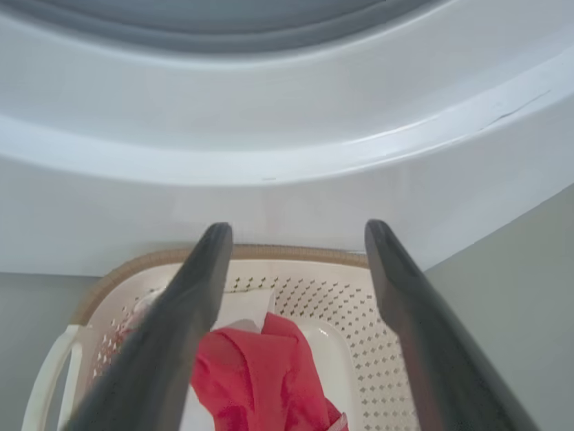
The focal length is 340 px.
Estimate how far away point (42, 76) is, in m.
0.166
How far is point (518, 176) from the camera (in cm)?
23.9
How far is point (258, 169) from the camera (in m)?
0.229
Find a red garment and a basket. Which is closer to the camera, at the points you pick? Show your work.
Red garment: at (257, 385), depth ≈ 22.8 cm
Basket: at (317, 278), depth ≈ 34.6 cm
Comparison: 22.8 < 34.6
Closer to the camera: red garment
